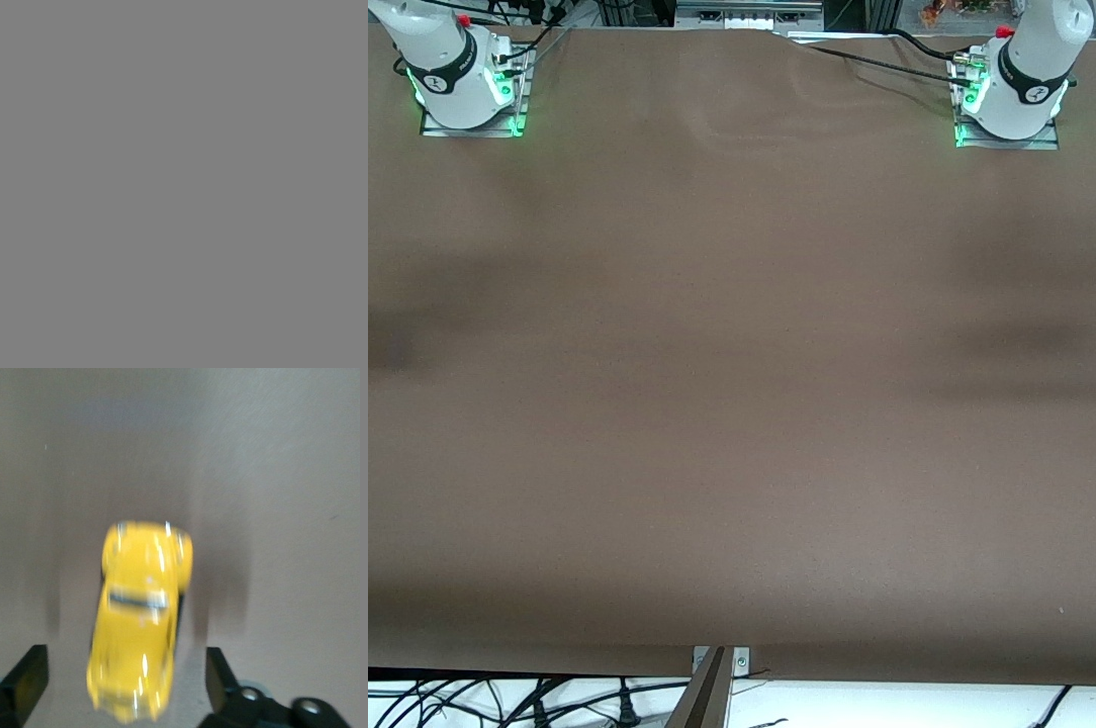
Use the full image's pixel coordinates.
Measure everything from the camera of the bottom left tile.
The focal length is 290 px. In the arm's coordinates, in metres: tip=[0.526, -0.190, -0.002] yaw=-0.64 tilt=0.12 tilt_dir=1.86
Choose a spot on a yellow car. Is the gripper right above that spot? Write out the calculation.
Yellow car: pixel (139, 619)
Where the gripper would land: (129, 654)
Gap right in the picture ≈ 0.010 m
Gap up in the picture ≈ 0.030 m
Picture right, in the arm's axes = (cos(yaw), sin(yaw)) = (cos(-0.64), sin(-0.64)) = (0.802, -0.597)
Picture up, in the arm's axes = (-sin(yaw), cos(yaw)) = (0.597, 0.802)
Move = gap right · picture right + gap up · picture up = 0.010 · (0.802, -0.597) + 0.030 · (0.597, 0.802) = (0.026, 0.018) m
Goal = tip + move = (0.526, -0.190) + (0.026, 0.018) = (0.552, -0.172) m
Distance to move = √(0.026² + 0.018²) = 0.032 m
Lined up (within 0.02 m)? 0.032 ≥ 0.02, so no
